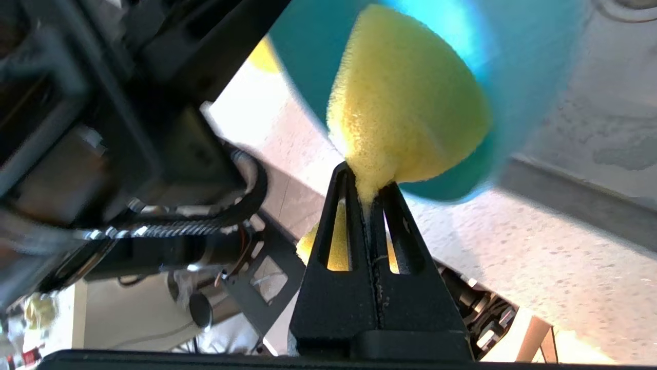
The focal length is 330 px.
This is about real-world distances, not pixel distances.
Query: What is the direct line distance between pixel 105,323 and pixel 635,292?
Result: Measured point to point, pixel 105,323 and pixel 635,292 are 214.5 centimetres apart.
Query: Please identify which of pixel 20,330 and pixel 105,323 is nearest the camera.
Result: For pixel 20,330 versus pixel 105,323, closer to the camera is pixel 20,330.
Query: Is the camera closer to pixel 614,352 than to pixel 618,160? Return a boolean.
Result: True
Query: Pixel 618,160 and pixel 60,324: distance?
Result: Between pixel 618,160 and pixel 60,324, the distance is 173.6 centimetres.
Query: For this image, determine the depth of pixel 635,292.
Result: The depth of pixel 635,292 is 27.7 centimetres.
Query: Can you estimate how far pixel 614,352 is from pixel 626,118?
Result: The distance of pixel 626,118 from pixel 614,352 is about 31.2 centimetres.
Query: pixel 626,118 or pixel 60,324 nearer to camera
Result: Weighing pixel 626,118 against pixel 60,324 for camera distance, the nearer is pixel 626,118.
